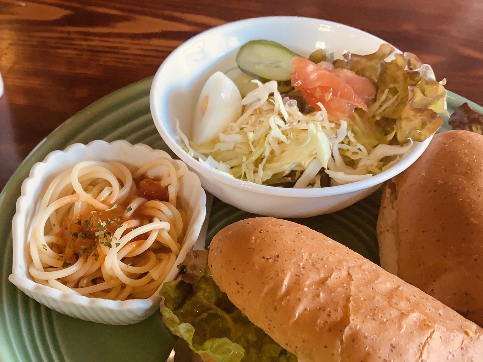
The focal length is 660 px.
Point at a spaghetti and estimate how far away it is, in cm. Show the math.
Position in the image: (110, 229)
Opposite edges: (28, 271), (187, 170)
Apparent size = √((187 − 28)² + (271 − 170)²) = 188 px
Physical size ≈ 7.6 cm
Distance from the camera = focal length × physical size / apparent size = 660 × 7.6 / 188 = 26.7 cm
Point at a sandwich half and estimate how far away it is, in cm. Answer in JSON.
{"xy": [347, 353], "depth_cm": 20.4}
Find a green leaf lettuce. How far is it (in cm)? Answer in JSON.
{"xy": [225, 334], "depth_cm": 23.6}
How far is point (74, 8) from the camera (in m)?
0.381
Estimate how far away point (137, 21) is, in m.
0.372
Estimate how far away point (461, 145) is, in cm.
25.5
